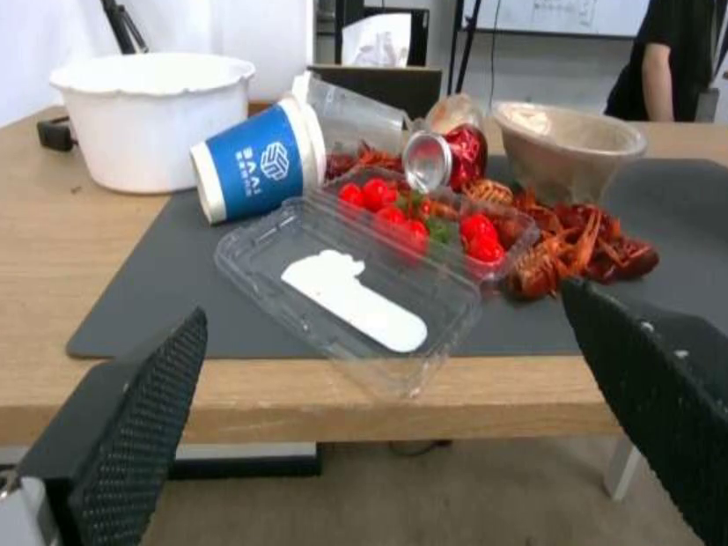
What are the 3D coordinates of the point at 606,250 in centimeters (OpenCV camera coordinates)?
(19.7, -1.3, 35.0)

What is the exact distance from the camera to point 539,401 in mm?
245

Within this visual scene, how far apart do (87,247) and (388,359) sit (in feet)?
0.905

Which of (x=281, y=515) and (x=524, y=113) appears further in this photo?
(x=281, y=515)

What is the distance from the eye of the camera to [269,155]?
39.4 cm

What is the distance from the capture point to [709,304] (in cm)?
32.7

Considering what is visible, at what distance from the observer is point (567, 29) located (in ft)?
8.066

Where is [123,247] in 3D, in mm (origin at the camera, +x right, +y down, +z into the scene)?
(-207, -16, 359)

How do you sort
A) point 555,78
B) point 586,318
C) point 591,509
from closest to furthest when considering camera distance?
point 586,318 → point 591,509 → point 555,78

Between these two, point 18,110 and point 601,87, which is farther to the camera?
point 601,87

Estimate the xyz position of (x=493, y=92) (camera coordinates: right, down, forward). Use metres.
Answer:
(0.868, -0.902, 2.857)

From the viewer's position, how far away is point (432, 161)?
1.401 feet

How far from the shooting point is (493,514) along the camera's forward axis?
1.070 meters

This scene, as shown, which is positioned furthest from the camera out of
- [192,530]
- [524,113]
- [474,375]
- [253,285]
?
[192,530]

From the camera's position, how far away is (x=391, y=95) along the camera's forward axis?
0.703 metres

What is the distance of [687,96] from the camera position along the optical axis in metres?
1.687

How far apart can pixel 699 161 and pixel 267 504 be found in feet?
3.268

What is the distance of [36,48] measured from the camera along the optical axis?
71.7 cm

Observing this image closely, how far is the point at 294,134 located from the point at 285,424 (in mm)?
232

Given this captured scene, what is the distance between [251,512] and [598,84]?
298.5cm

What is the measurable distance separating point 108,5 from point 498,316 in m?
0.648

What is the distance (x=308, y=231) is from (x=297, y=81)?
218 mm

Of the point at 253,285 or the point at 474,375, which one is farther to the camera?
the point at 253,285
